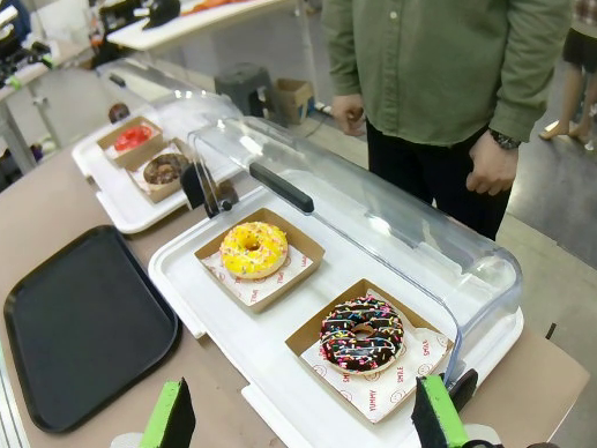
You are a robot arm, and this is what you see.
[request] Suppose the yellow donut at pixel (x=253, y=249) leans over sideways onto the sprinkled donut at pixel (x=371, y=315). Which side of the yellow donut at pixel (x=253, y=249) should be propped, left or right, camera's view?
[reply] Right
[request] If a person described the sprinkled donut at pixel (x=371, y=315) as being to the left of the yellow donut at pixel (x=253, y=249) here, did they get it right?
[reply] No
